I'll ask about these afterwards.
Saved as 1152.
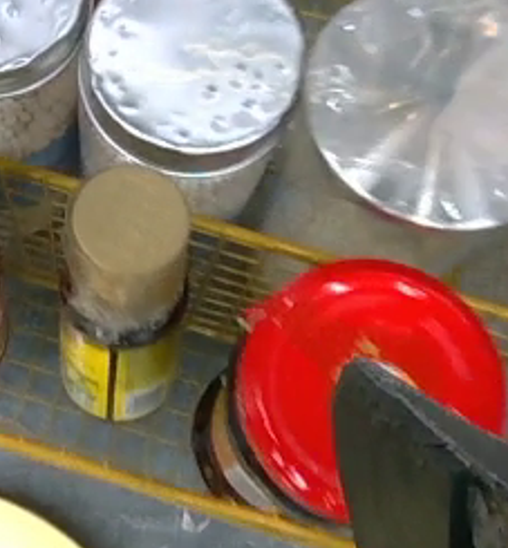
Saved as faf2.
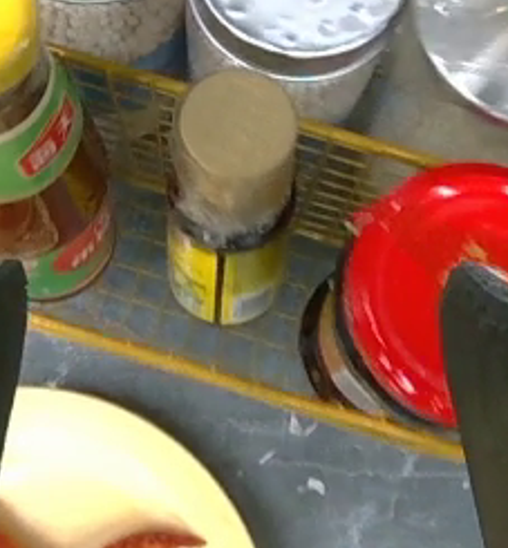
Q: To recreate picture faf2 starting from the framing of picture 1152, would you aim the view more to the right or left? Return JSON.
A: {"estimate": "left"}
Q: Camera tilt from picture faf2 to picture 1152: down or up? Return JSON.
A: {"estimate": "up"}
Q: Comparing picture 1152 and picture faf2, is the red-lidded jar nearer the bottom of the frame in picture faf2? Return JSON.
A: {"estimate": "no"}
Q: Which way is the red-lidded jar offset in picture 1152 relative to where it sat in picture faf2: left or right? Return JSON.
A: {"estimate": "left"}
